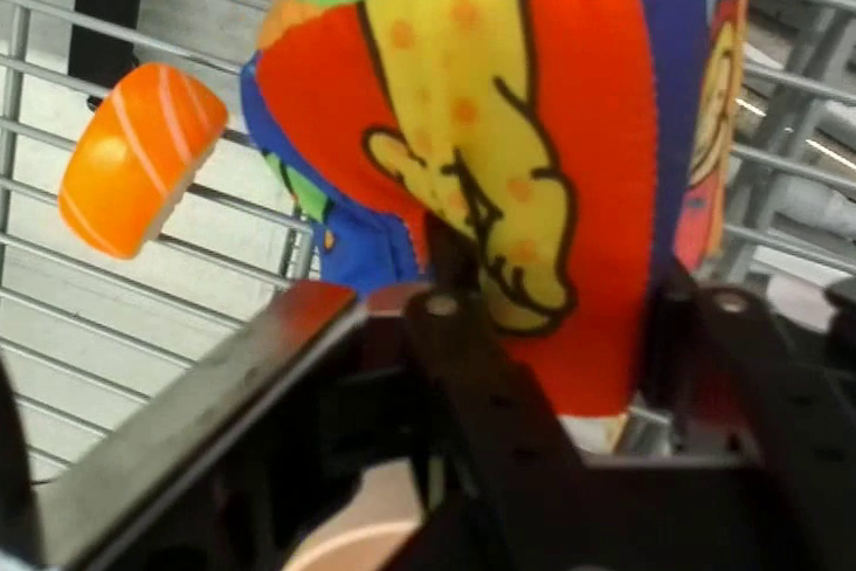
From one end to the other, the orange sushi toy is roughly 5.5 cm.
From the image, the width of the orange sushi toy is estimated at 3.1 cm.
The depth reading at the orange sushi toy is 22.7 cm.
